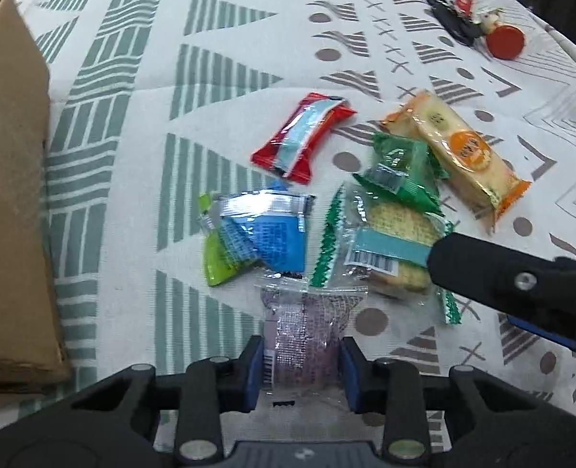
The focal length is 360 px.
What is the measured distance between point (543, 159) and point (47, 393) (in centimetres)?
37.2

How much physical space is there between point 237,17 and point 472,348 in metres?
0.29

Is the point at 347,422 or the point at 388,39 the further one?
the point at 388,39

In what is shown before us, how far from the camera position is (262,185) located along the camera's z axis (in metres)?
0.19

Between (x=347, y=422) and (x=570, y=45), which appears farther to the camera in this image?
(x=570, y=45)

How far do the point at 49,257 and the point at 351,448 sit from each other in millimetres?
167

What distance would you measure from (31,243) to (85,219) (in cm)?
4.3

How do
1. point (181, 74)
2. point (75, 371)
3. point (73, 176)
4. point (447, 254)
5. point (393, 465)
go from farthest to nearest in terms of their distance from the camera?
1. point (181, 74)
2. point (73, 176)
3. point (75, 371)
4. point (447, 254)
5. point (393, 465)

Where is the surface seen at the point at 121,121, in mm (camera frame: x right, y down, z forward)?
(-104, -71, 199)

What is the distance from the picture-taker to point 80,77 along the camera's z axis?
215 mm

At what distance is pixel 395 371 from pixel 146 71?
23.6 centimetres

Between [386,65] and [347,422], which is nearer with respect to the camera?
[347,422]

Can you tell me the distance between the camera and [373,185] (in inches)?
7.18

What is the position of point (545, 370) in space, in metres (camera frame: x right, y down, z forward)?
(0.163, 0.084, 0.170)

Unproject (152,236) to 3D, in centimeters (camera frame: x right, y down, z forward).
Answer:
(-6.9, 0.0, 17.3)

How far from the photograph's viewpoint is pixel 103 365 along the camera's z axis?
14.4cm

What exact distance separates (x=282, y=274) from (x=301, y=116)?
95 millimetres

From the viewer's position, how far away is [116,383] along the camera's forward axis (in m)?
0.08

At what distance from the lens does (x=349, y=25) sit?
0.26 meters

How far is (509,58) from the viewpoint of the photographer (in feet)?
0.92

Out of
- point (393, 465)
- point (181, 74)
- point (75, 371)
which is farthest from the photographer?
point (181, 74)

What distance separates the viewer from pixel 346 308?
14.4cm

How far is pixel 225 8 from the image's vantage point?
0.825 ft
